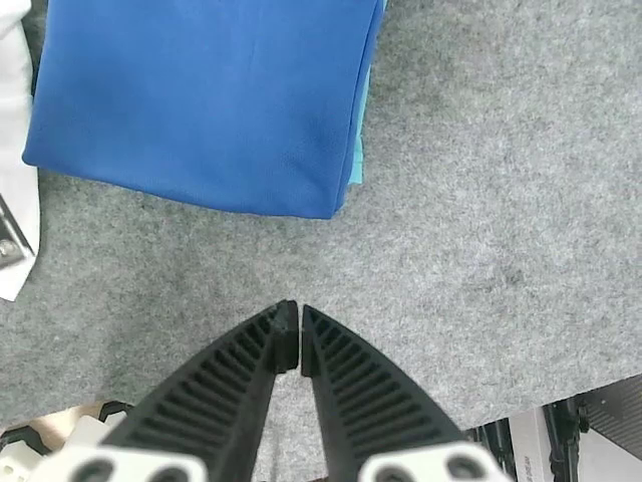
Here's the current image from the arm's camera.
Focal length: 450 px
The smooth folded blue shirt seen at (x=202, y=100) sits 204 mm from the camera.
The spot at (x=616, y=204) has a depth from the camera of 316 mm.
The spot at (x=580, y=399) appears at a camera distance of 1044 mm.
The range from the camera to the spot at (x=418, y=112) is 274 mm.
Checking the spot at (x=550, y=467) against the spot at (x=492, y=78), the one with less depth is the spot at (x=492, y=78).
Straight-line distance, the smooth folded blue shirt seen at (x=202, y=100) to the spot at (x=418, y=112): 132 mm.
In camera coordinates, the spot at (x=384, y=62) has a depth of 264 mm.
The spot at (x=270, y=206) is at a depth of 213 mm.
